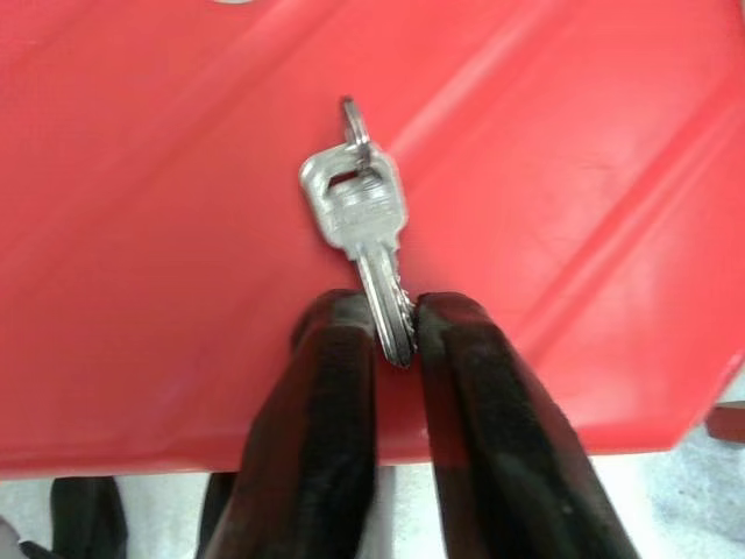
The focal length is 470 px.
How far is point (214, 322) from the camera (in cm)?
10.2
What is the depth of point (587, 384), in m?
0.10
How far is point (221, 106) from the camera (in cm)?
11.0
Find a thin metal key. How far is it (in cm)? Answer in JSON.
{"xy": [350, 181], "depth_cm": 10.4}
